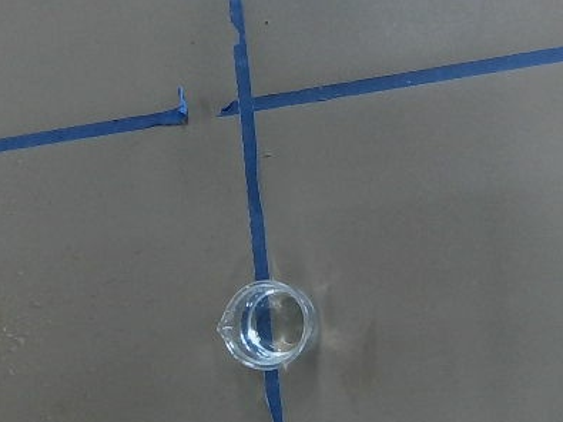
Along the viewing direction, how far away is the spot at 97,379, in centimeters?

About 45.7 cm.

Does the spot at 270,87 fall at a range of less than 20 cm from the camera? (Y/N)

N

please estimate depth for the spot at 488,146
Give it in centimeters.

Approximately 41.8 cm.

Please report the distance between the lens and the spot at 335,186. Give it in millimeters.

Close to 437 mm.

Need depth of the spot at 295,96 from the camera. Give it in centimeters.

Roughly 45.0 cm from the viewpoint.

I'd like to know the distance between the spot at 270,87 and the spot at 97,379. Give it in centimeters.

Best guess: 22.8 cm.

